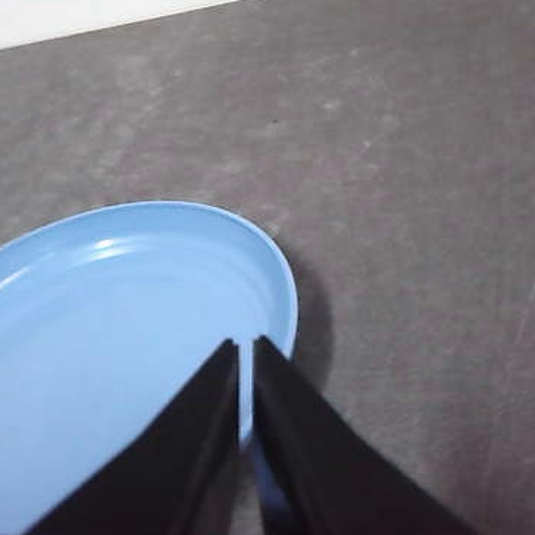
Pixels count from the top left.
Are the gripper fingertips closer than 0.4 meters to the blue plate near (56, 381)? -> yes
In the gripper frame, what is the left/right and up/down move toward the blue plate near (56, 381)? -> 0.084 meters to the left, 0.112 meters down
